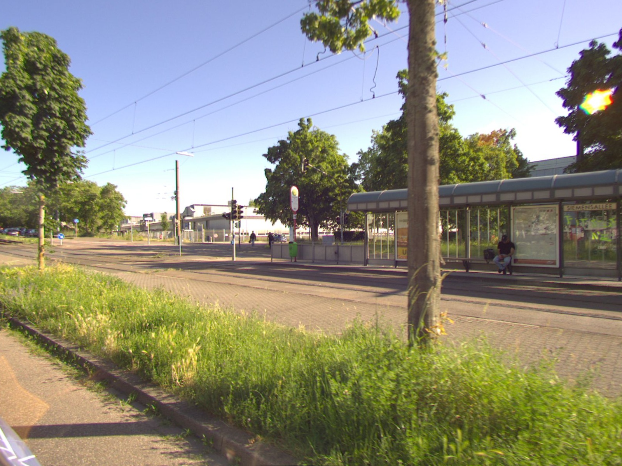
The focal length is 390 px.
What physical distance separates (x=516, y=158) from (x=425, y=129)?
116 feet

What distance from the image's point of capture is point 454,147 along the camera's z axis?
26814 mm

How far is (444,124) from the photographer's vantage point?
303cm

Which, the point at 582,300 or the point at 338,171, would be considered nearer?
the point at 582,300

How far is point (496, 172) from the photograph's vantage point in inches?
1218

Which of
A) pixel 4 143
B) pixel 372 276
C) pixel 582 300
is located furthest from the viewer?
pixel 372 276

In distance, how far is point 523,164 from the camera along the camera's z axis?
109 ft

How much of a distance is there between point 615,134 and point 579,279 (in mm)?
15567

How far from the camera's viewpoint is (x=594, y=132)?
1959cm

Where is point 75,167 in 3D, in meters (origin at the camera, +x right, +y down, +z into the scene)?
(-6.50, -1.74, 10.55)

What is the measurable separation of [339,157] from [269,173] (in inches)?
350

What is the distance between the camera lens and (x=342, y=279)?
12446 millimetres

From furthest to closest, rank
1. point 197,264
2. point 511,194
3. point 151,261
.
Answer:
1. point 151,261
2. point 197,264
3. point 511,194

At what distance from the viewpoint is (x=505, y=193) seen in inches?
456

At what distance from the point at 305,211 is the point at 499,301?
30.0 meters

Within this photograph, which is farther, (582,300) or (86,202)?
(86,202)

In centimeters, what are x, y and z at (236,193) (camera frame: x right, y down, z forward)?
(-417, -215, 2149)

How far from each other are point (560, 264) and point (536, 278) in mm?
924

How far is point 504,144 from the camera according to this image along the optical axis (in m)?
34.9

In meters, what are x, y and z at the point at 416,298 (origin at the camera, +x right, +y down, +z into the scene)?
(2.36, 1.42, 8.73)

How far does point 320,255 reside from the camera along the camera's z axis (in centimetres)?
1784

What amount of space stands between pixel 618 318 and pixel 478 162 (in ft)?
77.2

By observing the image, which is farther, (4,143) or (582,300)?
(4,143)
